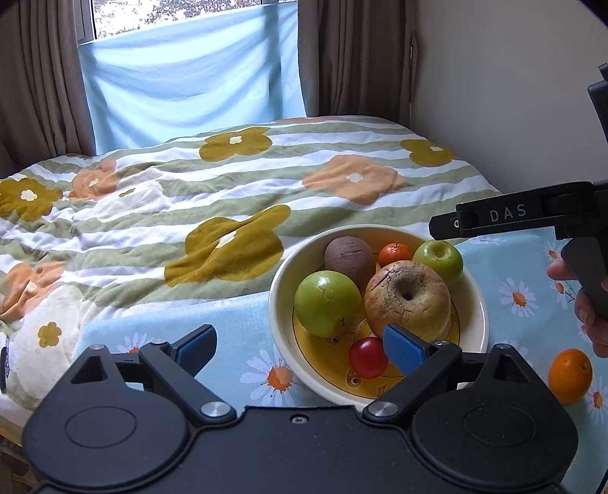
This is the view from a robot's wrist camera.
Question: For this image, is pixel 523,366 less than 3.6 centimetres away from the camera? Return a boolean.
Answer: False

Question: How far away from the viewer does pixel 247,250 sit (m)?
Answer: 0.562 metres

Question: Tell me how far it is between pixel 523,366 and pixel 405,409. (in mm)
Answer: 53 millimetres

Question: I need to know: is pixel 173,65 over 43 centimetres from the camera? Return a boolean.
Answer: True

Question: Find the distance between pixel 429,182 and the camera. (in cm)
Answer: 74.2 centimetres

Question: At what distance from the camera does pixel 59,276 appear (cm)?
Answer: 55.3 centimetres

